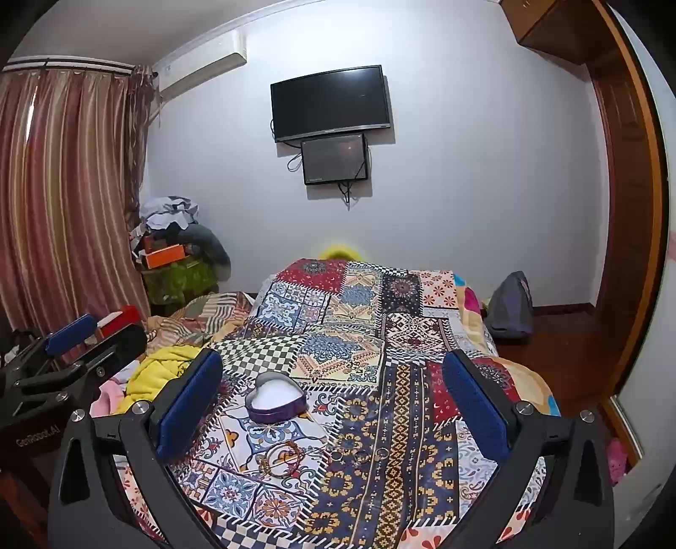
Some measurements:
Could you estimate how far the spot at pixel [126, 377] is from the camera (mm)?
653
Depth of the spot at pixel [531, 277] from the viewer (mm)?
1437
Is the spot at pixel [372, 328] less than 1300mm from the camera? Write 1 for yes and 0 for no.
1
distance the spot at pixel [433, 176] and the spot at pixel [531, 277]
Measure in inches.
39.5
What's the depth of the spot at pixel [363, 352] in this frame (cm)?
51.1
